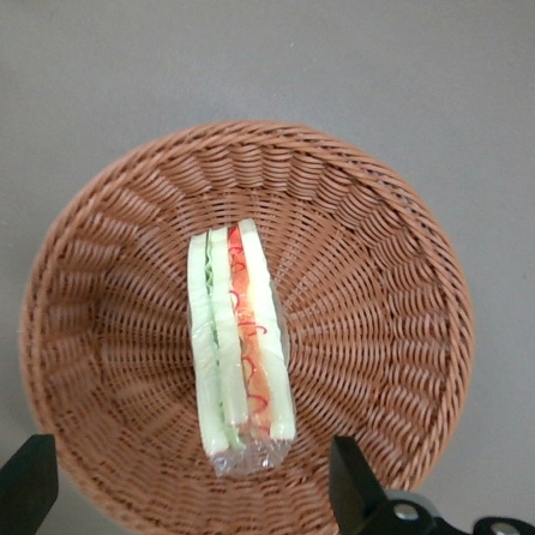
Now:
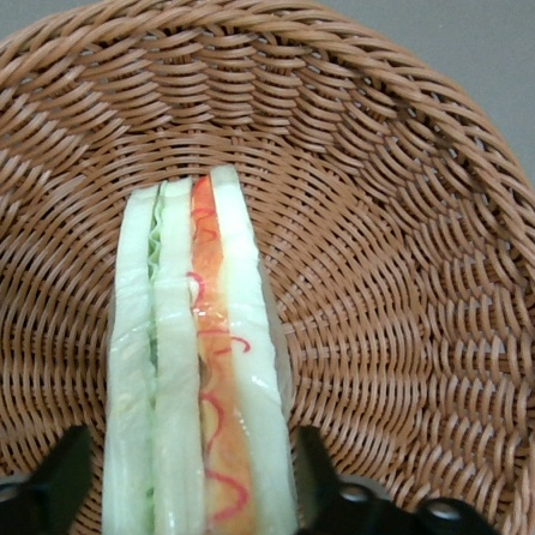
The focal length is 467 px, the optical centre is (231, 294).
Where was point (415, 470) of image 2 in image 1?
[385, 403]
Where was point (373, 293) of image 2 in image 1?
[348, 289]
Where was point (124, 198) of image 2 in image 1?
[185, 240]
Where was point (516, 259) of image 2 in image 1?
[430, 267]
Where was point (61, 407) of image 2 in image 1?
[154, 373]
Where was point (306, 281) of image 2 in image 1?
[303, 285]
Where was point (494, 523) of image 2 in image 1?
[428, 430]
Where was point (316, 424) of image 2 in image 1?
[316, 376]
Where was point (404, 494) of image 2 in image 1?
[378, 419]
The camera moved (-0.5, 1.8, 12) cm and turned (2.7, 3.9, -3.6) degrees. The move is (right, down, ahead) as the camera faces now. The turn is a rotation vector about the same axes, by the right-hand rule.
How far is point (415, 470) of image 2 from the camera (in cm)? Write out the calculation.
Same point in image 1: (385, 403)
Lens distortion: small
Without the rotation = (385, 403) rotated by (-2.7, -3.9, 3.6) degrees = (344, 433)
Parallax in x = 344 - 415 = -71 px
Pixels from centre = 344 - 231 = 113 px
Depth = (focal length * move right - pixels from centre * move ahead) / parallax = (467 * (-0.5) - 113 * 12) / (-71) = (-233.5 - 1356) / (-71) = -1589.5 / (-71) = 22.4 cm
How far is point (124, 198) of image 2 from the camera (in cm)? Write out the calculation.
Same point in image 1: (185, 240)
Lens distortion: small
Without the rotation = (185, 240) rotated by (-2.7, -3.9, 3.6) degrees = (156, 258)
Parallax in y = 258 - 198 = 60 px
Pixels from centre = 258 - 294 = -36 px
Depth = (focal length * move down - pixels from centre * move ahead) / parallax = (467 * 1.8 - (-36) * 12) / 60 = (840.6 - (-432)) / 60 = 1272.6 / 60 = 21.2 cm
